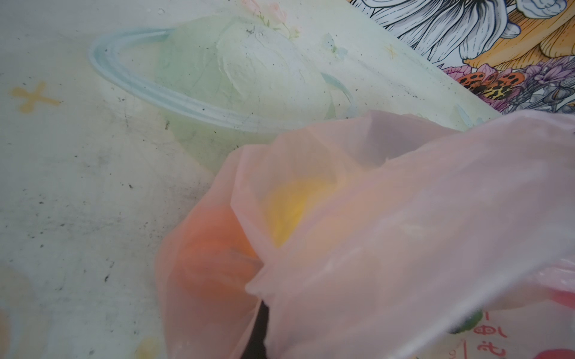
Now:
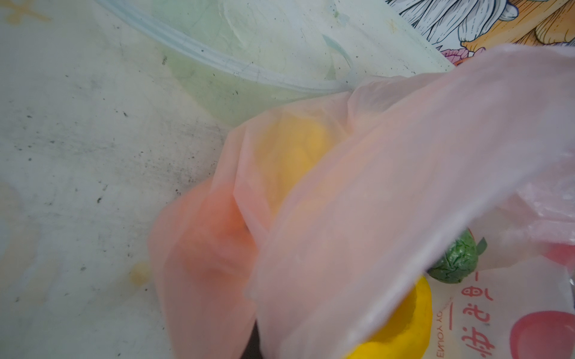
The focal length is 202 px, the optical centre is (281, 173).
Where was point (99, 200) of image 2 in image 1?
[106, 279]
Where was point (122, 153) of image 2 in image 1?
[127, 227]
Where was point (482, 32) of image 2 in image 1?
[485, 50]
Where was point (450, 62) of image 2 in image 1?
[453, 79]
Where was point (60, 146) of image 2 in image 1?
[69, 228]
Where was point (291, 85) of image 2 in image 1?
[291, 130]
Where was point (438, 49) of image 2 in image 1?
[440, 67]
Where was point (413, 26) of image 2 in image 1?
[413, 47]
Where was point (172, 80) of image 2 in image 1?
[175, 144]
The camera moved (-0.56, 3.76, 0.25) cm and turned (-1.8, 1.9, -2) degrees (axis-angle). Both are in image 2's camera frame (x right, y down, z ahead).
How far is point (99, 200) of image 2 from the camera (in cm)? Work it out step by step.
In image 1: (106, 279)
Lens distortion: small, but non-square pixels can throw off triangulation
Depth by eye ≈ 11.8 cm
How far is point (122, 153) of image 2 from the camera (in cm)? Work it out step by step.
In image 1: (127, 227)
Lens distortion: small
Corrected for the turn = (127, 227) rotated by (1.8, -1.9, 2) degrees = (116, 216)
Parallax in y = 216 − 153 = 63 px
Pixels from centre = 216 − 173 = 43 px
Depth = (focal length × move down − pixels from centre × move ahead) ÷ parallax = (202 × 3.76 − 43 × 0.25) ÷ 63 = (759.52 − 10.75) ÷ 63 = 748.77 ÷ 63 = 11.9 cm
